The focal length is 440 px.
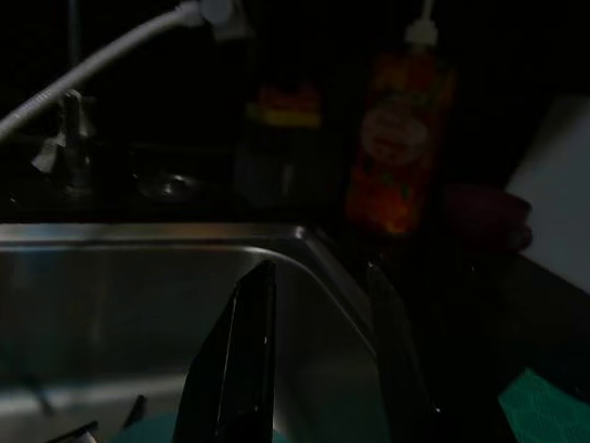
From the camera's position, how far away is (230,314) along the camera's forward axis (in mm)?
86

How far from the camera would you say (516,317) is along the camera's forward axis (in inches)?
15.27

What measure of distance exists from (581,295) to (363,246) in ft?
0.731

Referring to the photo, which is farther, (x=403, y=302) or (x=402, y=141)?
(x=402, y=141)

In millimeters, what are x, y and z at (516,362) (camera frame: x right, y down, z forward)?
(165, 105, 328)

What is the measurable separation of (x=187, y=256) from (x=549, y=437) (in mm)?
367

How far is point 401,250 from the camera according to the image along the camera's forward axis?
1.583 ft

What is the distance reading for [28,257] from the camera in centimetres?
43.3

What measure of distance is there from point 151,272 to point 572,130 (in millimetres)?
500

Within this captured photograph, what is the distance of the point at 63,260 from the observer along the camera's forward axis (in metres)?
0.446

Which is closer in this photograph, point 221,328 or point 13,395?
point 221,328

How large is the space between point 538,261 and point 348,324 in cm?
25.4

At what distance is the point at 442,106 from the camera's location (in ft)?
1.487

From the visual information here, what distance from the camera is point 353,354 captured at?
1.251 feet

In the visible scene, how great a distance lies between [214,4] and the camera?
1.147 ft

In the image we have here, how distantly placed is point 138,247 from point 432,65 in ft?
1.194

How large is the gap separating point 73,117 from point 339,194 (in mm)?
315

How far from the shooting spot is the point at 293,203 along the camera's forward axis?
54.2cm

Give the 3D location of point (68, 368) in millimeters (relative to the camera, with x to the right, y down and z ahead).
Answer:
(-251, 164, 483)

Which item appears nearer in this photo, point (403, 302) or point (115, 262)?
point (403, 302)

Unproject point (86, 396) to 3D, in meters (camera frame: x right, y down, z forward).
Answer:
(-0.232, 0.195, 0.485)
